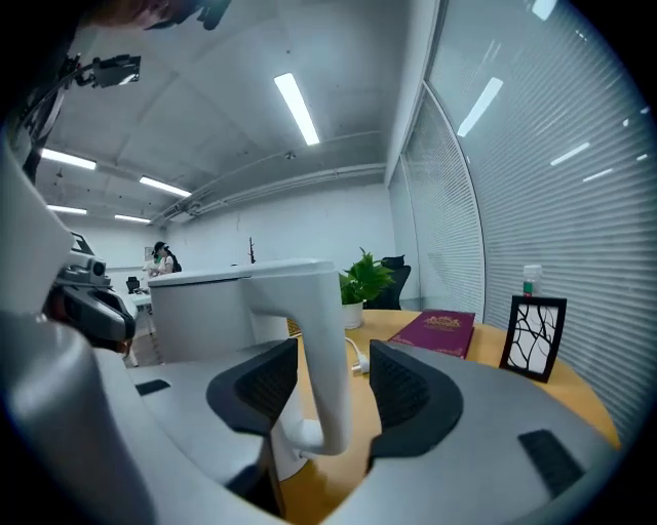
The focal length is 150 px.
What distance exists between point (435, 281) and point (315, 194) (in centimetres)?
306.9

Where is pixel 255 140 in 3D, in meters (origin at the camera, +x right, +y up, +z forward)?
(-1.625, 2.691, 2.659)

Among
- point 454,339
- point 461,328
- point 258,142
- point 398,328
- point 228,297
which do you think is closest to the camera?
point 228,297

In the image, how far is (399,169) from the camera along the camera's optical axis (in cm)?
199.7

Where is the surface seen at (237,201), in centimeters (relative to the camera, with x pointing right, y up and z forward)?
(-239.3, 163.5, 352.8)

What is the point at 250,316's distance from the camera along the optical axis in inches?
3.84

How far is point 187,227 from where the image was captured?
4271mm

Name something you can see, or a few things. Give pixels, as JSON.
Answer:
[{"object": "white handle", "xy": [322, 349]}]

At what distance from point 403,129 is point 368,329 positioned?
2183 mm

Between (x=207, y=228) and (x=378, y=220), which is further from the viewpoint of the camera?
(x=207, y=228)

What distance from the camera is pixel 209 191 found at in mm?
3662

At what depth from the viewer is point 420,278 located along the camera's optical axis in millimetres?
1754

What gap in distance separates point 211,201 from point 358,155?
4.29m

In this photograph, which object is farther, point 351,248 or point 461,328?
point 351,248

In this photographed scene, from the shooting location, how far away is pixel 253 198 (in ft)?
11.62

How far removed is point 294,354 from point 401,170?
8.307 ft

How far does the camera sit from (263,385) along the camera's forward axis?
5.9 cm

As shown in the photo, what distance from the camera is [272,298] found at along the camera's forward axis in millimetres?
92
